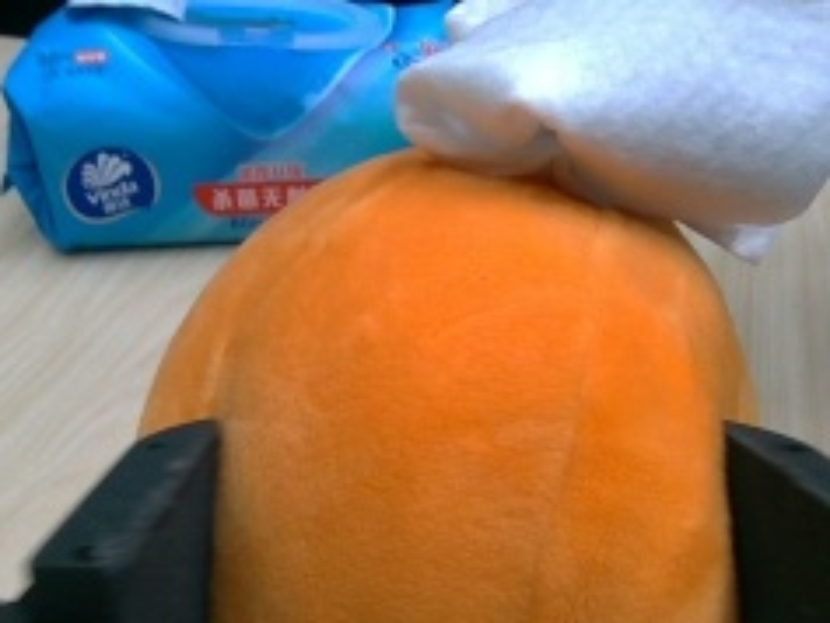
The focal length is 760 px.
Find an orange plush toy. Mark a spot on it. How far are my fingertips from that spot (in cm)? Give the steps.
Where the fingertips would meet: at (464, 463), depth ≈ 11.2 cm
Orange plush toy: at (453, 351), depth ≈ 7.9 cm
Ahead = object depth - fingertip depth = 7.9 - 11.2 = -3.3 cm
Right of the fingertips ≈ -0.4 cm
Down from the fingertips ≈ -1.4 cm
Total distance = sqrt(ahead^2 + right^2 + down^2) = sqrt((-3.3)^2 + (-0.4)^2 + (-1.4)^2) = 3.6 cm
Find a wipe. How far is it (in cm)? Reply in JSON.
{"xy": [677, 103], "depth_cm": 9.1}
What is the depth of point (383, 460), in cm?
7.7
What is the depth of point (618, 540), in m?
0.076
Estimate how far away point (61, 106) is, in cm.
27.4
